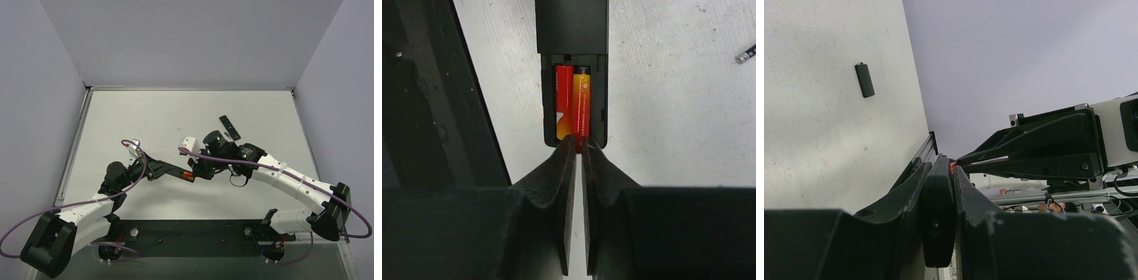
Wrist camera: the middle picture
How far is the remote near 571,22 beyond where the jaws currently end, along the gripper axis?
The remote near 571,22: 0.045 m.

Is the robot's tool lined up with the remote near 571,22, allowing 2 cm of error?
No.

